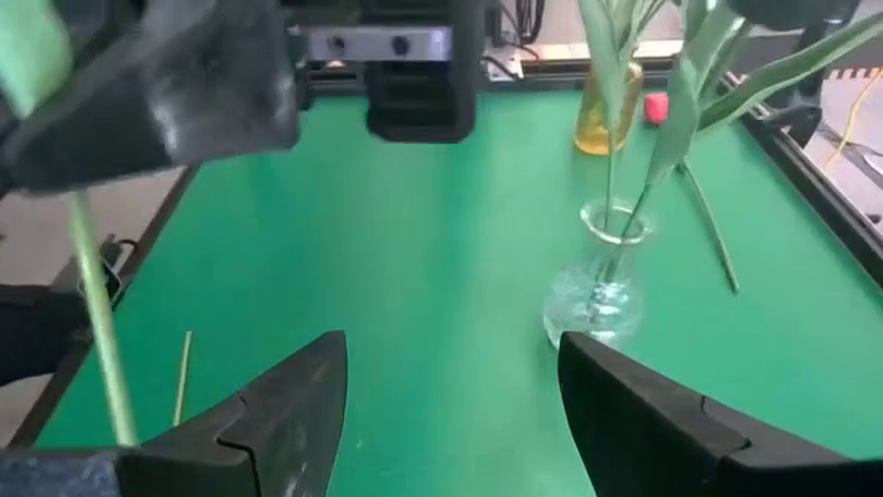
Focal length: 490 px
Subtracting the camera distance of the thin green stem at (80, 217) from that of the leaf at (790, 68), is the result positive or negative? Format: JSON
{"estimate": "positive"}
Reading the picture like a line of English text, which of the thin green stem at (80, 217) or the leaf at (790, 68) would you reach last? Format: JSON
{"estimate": "the leaf"}
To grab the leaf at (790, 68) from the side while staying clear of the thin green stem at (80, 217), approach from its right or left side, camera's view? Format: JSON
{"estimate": "right"}
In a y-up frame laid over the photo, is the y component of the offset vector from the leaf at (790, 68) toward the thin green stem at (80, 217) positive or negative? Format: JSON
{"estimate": "negative"}
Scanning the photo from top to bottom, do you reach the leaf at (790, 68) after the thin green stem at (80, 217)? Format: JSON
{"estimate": "no"}
